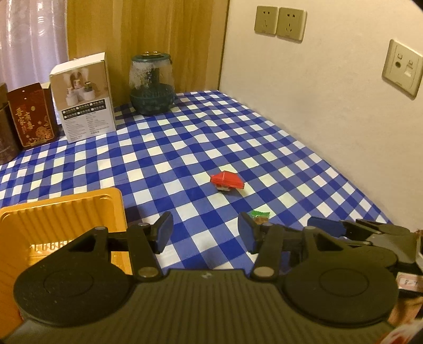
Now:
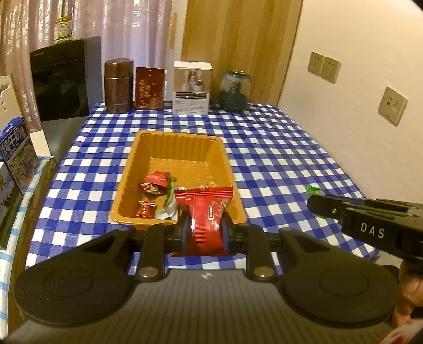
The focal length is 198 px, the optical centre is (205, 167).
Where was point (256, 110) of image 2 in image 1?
[189, 102]
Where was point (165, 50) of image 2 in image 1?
hidden
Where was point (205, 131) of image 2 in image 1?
[110, 164]
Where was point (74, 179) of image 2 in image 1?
out of view
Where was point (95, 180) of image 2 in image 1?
out of view
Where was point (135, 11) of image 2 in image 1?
[40, 17]
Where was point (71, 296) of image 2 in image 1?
on the gripper
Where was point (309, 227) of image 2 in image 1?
hidden
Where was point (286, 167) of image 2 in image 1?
[253, 198]
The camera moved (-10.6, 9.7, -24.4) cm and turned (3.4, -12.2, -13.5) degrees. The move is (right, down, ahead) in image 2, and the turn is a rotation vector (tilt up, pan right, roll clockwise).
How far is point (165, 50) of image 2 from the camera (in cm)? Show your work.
Same point in image 1: hidden, so can't triangulate
Estimated depth ≈ 136.1 cm
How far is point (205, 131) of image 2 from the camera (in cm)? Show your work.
Same point in image 1: (110, 164)
Lens distortion: too large to triangulate
Estimated depth ≈ 63.6 cm
